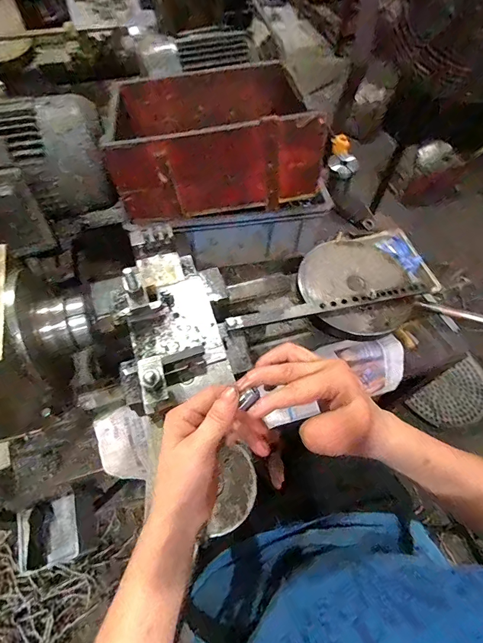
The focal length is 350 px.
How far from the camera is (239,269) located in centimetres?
78.1

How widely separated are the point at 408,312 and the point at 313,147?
0.316m

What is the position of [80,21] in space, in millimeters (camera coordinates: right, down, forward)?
(-435, -811, 942)

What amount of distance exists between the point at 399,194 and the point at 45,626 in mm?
2342

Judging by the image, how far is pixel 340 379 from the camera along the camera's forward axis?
283mm

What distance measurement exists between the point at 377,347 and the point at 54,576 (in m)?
1.128

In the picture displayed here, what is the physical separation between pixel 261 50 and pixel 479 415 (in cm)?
147.5

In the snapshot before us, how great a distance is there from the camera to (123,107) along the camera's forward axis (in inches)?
26.70

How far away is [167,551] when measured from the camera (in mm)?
258

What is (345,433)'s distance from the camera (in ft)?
0.885

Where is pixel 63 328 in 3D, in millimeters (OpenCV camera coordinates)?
(-211, 8, 412)

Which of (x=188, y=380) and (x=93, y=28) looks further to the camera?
(x=93, y=28)

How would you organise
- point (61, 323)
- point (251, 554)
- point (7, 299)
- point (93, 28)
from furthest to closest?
point (93, 28), point (251, 554), point (61, 323), point (7, 299)

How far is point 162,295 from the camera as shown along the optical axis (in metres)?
0.492

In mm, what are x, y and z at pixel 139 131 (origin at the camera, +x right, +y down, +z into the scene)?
(-204, -383, 703)

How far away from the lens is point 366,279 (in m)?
0.588

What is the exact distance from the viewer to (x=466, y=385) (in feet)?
4.645

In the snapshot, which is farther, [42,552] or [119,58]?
[119,58]

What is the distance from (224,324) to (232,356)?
5.1 cm

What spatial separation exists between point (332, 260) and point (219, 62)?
0.581m

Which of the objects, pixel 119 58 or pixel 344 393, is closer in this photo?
pixel 344 393

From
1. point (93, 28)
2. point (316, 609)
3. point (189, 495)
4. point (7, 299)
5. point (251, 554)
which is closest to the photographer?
point (189, 495)

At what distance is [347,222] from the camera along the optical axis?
83.5cm
